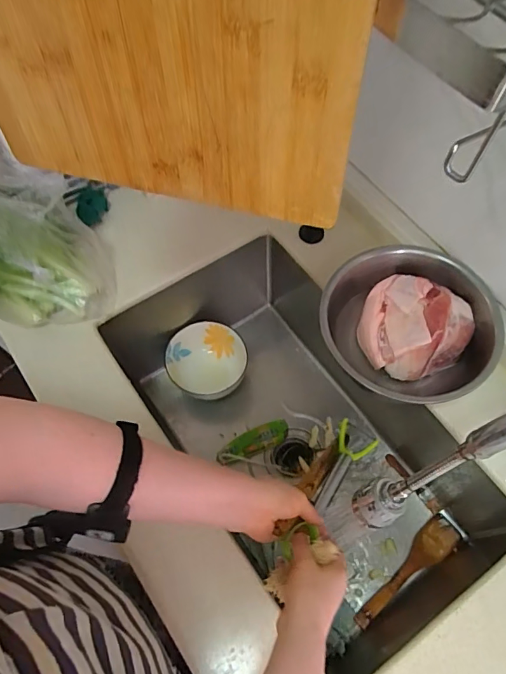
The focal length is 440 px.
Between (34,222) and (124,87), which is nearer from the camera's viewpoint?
(124,87)

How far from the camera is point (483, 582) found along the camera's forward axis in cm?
49.1

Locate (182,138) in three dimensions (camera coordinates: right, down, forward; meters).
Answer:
(-0.045, -0.128, 0.319)

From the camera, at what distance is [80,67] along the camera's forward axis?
307 millimetres

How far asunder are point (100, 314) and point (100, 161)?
394mm

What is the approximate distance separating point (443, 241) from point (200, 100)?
508 millimetres

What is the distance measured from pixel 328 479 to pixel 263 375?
15.45 inches

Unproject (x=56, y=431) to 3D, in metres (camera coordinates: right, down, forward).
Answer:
(-0.161, 0.081, 0.371)

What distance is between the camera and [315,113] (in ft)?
0.92

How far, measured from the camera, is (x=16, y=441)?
349 mm

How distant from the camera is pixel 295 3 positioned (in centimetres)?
24.5

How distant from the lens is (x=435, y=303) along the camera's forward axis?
617 mm

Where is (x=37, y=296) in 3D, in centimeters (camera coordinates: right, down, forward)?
(-31.1, -5.2, 69.1)

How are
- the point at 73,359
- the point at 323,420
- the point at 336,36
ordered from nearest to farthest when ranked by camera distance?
the point at 336,36 → the point at 73,359 → the point at 323,420

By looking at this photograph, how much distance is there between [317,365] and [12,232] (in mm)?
550

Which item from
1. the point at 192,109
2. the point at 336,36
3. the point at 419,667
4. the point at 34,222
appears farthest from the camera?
the point at 34,222

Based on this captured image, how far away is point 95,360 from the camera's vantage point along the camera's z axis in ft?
2.27

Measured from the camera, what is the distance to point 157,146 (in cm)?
32.8

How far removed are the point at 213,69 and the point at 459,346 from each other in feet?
1.60

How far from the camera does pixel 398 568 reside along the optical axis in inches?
27.44

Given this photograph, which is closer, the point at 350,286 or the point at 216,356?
the point at 350,286

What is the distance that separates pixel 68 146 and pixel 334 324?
0.44 m

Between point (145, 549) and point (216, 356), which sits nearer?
point (145, 549)
